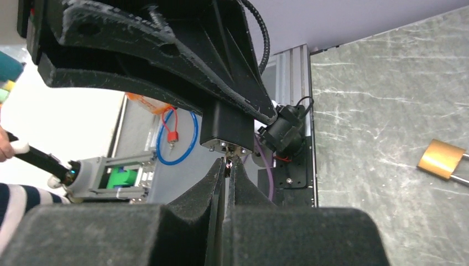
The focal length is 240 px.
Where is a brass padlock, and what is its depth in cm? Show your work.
Location: (442, 157)
Endpoints: (442, 178), (453, 146)
Span in pixels = √((453 − 442)² + (178 − 146)²) = 34 px
Physical span ≈ 5.7 cm
Depth = focal length × physical span / span in pixels = 240 × 5.7 / 34 = 40.2 cm
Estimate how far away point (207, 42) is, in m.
0.135
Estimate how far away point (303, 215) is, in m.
0.032
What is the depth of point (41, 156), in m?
0.768
